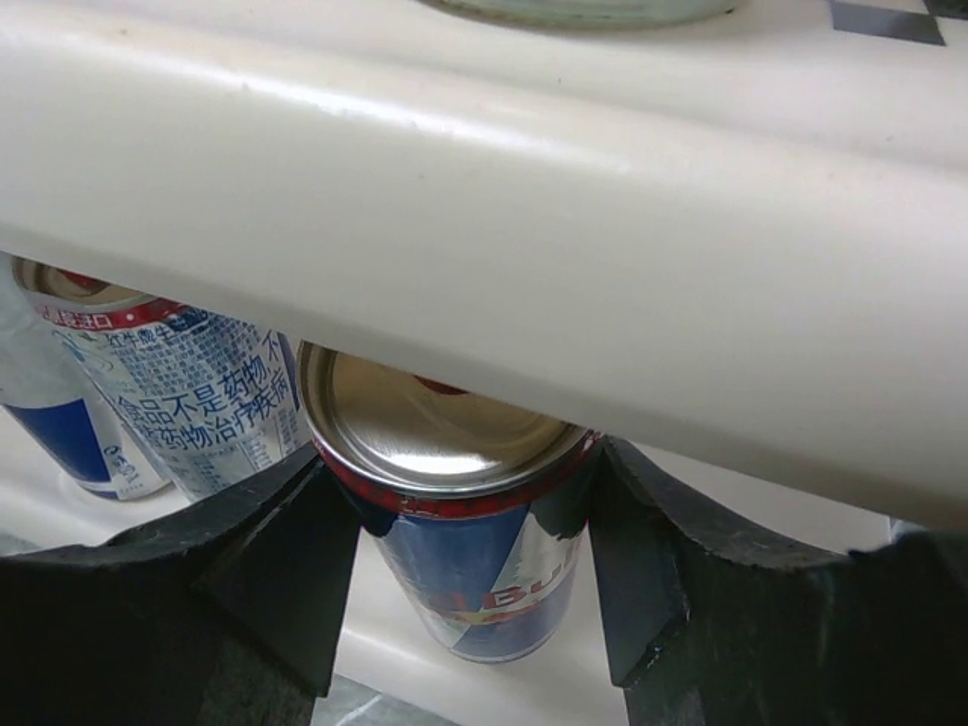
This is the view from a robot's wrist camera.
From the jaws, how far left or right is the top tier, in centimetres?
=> 1.2 right
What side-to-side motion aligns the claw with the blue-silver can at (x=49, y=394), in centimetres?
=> 13.8 left
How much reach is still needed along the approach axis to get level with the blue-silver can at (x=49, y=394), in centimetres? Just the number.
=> 3.0
